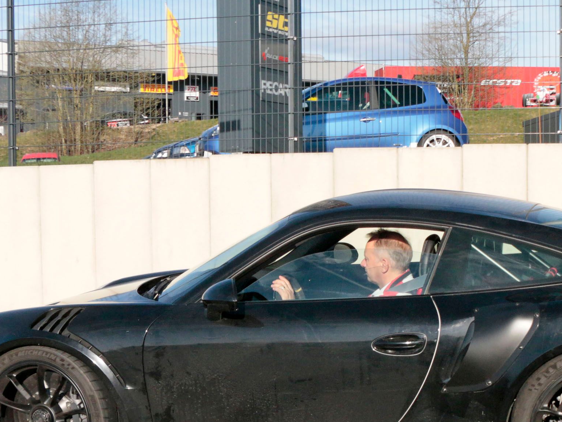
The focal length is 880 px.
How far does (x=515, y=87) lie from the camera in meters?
7.93

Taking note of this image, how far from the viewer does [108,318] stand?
4.23 metres

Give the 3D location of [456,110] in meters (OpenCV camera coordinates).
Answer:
(1.62, -0.93, 8.04)

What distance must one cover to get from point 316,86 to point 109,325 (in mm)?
4703

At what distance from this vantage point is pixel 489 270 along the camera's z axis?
12.6 ft

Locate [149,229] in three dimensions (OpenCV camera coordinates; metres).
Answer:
(-1.25, 0.18, 8.59)

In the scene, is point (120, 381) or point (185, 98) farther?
point (185, 98)

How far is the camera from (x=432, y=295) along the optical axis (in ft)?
12.6

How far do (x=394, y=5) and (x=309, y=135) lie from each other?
4.77 feet

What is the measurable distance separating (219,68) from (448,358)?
5.56 metres

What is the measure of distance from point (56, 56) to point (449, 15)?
12.8ft

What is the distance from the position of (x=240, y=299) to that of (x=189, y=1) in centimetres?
519

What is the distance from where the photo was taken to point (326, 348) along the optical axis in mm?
3826

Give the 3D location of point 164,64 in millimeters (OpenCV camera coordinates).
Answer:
(-1118, -1419, 8697)

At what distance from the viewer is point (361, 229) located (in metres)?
4.17

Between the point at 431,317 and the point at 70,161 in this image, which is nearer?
the point at 431,317

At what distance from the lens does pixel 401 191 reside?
15.2 ft

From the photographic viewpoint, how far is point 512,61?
26.0 feet

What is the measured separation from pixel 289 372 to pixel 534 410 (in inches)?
41.7

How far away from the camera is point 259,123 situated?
8514 millimetres
